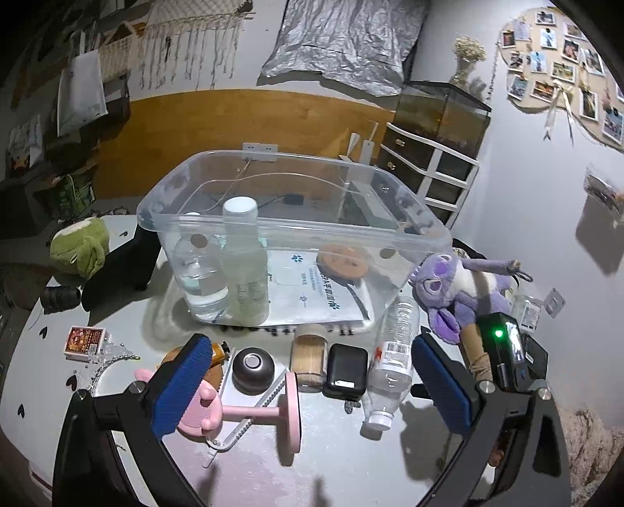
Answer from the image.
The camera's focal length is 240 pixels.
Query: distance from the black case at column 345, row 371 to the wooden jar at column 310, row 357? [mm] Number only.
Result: 54
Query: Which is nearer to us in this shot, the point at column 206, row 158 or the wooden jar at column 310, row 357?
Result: wooden jar at column 310, row 357
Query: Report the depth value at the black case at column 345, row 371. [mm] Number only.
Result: 308
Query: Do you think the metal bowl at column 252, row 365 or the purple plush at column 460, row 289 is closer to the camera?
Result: metal bowl
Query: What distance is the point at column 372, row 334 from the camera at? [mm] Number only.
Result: 394
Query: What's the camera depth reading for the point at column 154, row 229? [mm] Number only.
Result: 200
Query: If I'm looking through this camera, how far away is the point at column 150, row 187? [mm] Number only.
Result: 1032
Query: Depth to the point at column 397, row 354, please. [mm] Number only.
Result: 284
